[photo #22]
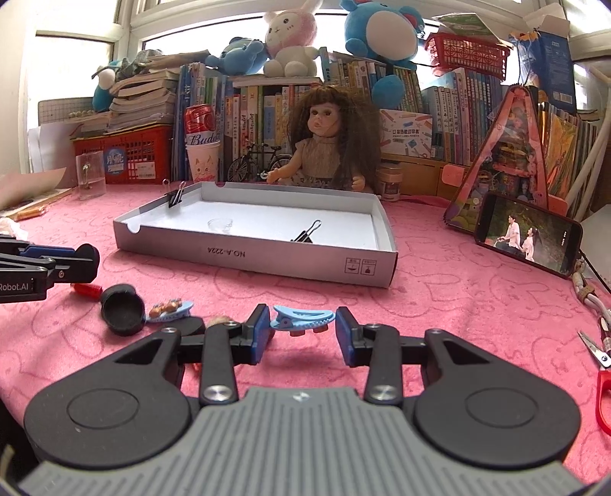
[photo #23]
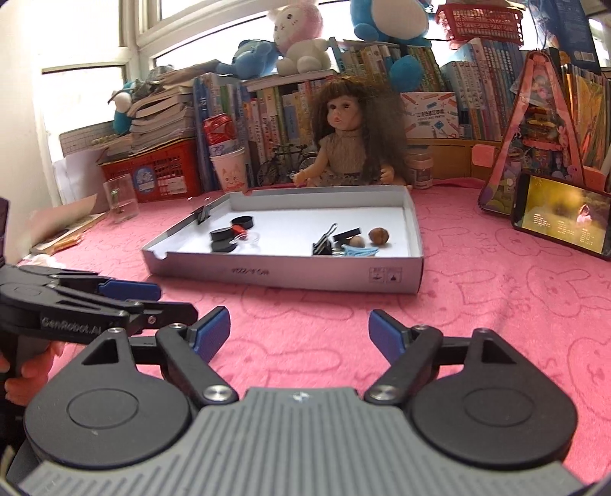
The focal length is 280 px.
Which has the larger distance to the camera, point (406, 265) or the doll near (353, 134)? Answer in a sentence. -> Looking at point (406, 265) and the doll near (353, 134), the one further back is the doll near (353, 134).
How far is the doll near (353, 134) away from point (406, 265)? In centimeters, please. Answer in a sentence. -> Point (406, 265) lies at a distance from the doll near (353, 134) of about 33.3cm.
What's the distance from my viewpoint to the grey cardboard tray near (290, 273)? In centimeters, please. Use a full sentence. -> The distance between the camera and the grey cardboard tray near (290, 273) comes out to 24.9cm.
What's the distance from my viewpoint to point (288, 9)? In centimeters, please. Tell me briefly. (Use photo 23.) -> The estimated depth of point (288, 9) from the camera is 54.7cm.
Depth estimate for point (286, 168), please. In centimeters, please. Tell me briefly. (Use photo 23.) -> Point (286, 168) appears at a camera distance of 63.2cm.
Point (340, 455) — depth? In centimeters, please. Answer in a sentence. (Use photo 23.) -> Relative to the camera, point (340, 455) sits at a depth of 3.9cm.
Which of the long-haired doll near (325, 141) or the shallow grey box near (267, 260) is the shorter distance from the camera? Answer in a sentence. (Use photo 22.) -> From the camera's viewpoint, the closer of the long-haired doll near (325, 141) and the shallow grey box near (267, 260) is the shallow grey box.
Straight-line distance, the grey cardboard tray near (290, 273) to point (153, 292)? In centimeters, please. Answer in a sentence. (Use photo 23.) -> The Euclidean distance from the grey cardboard tray near (290, 273) to point (153, 292) measures 12.3cm.
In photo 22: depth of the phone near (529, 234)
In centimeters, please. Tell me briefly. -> The depth of the phone near (529, 234) is 30.3cm.
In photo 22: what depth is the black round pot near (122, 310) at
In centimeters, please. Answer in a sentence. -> Relative to the camera, the black round pot near (122, 310) sits at a depth of 17.2cm.
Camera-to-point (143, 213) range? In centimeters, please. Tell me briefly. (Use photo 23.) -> Point (143, 213) sits 61.7cm from the camera.
